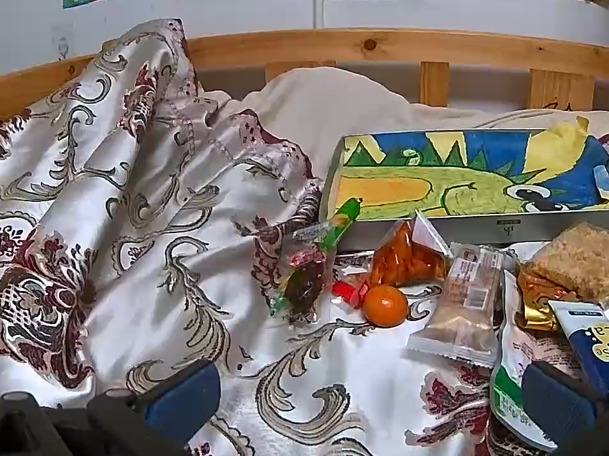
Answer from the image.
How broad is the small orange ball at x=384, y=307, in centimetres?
I'd say 3.4 cm.
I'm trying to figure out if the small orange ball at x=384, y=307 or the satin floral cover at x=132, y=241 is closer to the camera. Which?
Closer: the small orange ball
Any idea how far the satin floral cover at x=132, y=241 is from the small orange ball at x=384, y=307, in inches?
approx 10.7 in
